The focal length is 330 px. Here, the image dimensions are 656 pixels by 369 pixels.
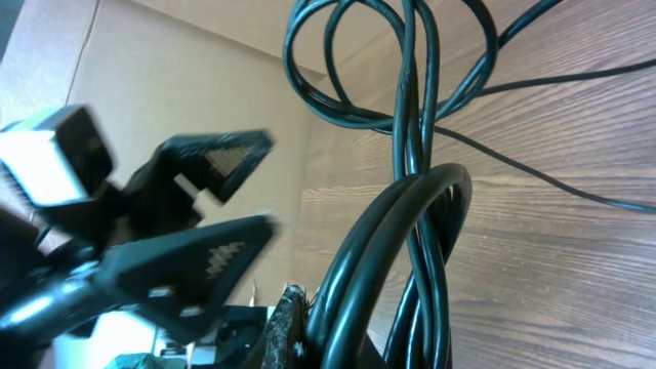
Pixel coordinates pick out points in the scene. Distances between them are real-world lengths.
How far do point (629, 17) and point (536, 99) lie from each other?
4.35 inches

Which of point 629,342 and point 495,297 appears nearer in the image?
point 629,342

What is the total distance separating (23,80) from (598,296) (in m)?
1.19

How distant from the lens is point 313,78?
1.11 m

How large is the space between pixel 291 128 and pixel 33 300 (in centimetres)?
91.7

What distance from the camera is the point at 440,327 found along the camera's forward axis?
10.9 centimetres

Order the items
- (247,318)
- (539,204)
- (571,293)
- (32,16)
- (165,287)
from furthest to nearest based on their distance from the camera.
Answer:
(247,318)
(32,16)
(539,204)
(571,293)
(165,287)

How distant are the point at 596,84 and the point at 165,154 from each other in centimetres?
43.7

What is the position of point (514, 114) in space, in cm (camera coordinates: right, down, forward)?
(25.2, -9.2, 44.2)

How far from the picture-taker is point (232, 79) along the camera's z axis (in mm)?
1011

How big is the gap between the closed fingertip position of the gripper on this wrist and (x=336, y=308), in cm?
2.7

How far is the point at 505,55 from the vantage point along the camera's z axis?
1.538 ft

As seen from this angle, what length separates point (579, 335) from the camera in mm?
332

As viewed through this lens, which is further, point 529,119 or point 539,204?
point 529,119

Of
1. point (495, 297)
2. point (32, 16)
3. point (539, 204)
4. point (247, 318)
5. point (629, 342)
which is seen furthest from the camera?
point (247, 318)

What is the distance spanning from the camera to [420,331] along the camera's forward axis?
11.3cm

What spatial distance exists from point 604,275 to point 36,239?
472 mm

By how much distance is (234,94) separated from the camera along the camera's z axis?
1.01 meters

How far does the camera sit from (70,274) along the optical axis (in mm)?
197

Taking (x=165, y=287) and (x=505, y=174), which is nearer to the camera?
(x=165, y=287)

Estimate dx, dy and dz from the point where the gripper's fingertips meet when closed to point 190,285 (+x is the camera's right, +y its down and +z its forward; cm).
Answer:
(-6.8, 1.7, 7.2)

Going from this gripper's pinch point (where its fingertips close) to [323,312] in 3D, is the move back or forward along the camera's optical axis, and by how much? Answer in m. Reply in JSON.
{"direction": "back", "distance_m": 0.025}

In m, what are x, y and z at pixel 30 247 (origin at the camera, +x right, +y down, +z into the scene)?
(-0.182, 0.040, 0.203)

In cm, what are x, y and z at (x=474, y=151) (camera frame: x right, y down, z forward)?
(22.0, -4.7, 49.0)

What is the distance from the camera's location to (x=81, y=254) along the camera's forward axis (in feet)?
0.64

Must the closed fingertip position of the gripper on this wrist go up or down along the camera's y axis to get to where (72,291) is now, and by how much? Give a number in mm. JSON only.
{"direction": "down", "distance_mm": 30}

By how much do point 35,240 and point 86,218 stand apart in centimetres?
4.8
